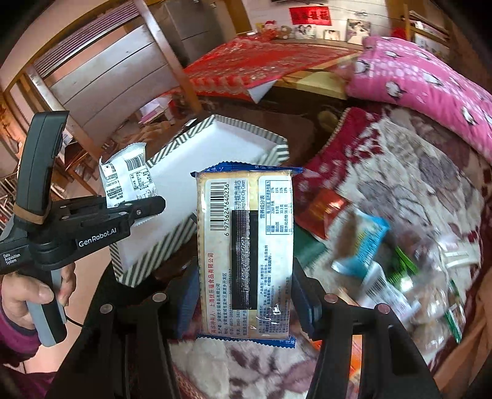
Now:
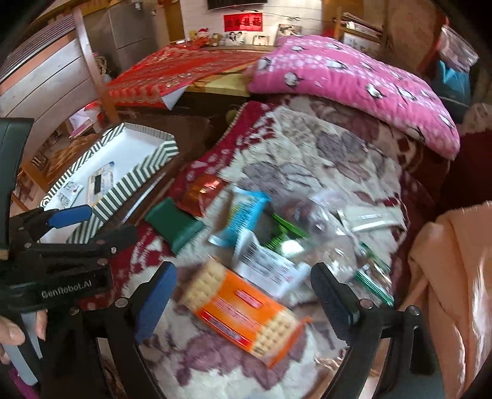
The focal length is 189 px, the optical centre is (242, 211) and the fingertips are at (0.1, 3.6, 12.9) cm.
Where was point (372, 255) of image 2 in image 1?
[457, 294]
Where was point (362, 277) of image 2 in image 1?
[448, 315]
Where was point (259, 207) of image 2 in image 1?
[381, 236]
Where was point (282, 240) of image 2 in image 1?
[402, 276]
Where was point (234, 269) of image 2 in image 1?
[357, 301]
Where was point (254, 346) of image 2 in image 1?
[356, 373]
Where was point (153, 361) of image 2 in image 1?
[245, 381]
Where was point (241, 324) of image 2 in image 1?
[354, 354]
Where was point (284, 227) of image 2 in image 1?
[404, 263]
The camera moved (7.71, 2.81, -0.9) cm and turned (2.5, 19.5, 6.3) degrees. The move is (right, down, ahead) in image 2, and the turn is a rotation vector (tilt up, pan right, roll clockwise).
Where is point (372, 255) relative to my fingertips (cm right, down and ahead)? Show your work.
Same point in image 1: (457, 294)
Lens distortion: too large to triangulate
Depth: about 18.0 cm
Right of the camera: about 15.3 cm
Down from the camera: about 5.1 cm
Offset = (right, down, depth) - fingertips = (15.3, 5.1, 18.0) - (0.1, 3.6, 12.9) = (15.2, 1.5, 5.1) cm
Between the fingers? no
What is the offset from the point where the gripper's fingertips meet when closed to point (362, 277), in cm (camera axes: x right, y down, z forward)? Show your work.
Same point in image 1: (448, 315)
Lens distortion: too large to triangulate
Depth: about 16.0 cm
Right of the camera: about 12.4 cm
Down from the camera: about 6.8 cm
Offset = (right, down, depth) - fingertips = (12.4, 6.8, 16.0) - (0.1, 3.6, 12.9) = (12.3, 3.2, 3.1) cm
Between the fingers? no
